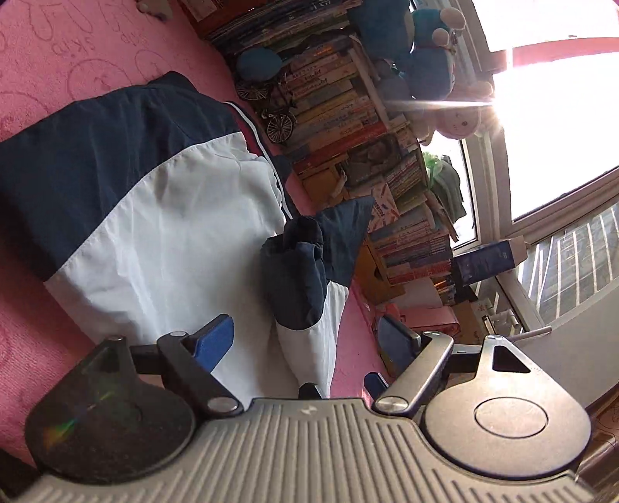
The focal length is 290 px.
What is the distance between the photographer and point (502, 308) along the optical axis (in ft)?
2.858

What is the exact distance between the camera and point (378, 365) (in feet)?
2.251

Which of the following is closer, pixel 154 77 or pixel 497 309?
pixel 154 77

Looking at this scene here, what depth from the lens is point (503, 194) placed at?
2.791 feet

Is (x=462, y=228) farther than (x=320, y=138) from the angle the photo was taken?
Yes

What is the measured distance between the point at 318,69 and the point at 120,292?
559 mm

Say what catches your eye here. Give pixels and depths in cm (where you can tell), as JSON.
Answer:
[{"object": "small bicycle model", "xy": [271, 112], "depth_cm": 52.1}, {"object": "pink bed cover", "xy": [42, 50]}]

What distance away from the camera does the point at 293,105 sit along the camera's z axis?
0.543 metres

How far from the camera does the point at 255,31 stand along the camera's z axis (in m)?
0.402

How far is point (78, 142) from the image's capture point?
0.083m

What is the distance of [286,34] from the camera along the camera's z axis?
0.416 metres

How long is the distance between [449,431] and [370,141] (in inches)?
25.55

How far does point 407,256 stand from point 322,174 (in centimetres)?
40.0

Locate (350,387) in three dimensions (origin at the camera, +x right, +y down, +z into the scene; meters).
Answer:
(0.066, 0.218, 0.422)

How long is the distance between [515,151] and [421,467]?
1068 millimetres

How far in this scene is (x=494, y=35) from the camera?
502 millimetres

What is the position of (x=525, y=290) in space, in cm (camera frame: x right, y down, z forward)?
(80.8, 14.9, 84.8)
